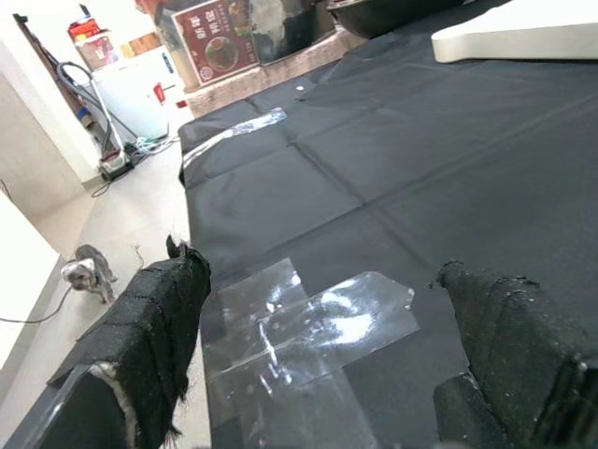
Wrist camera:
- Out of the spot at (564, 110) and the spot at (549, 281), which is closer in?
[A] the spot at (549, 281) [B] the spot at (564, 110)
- A
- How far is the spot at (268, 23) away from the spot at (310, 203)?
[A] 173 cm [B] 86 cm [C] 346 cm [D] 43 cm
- B
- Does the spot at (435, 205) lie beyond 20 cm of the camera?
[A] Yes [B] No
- A
